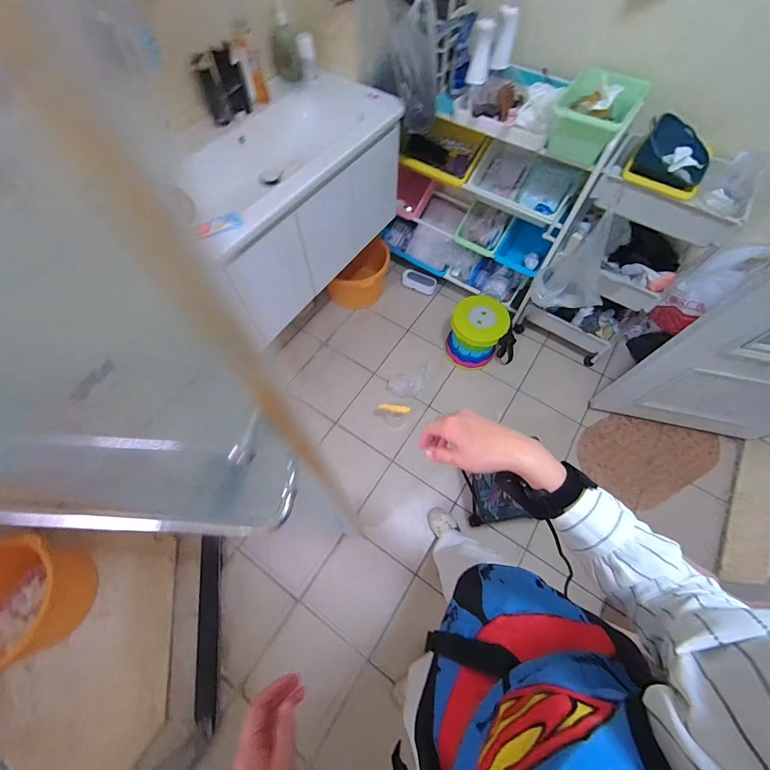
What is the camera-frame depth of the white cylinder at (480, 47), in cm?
103.7
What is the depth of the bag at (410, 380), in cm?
156.4
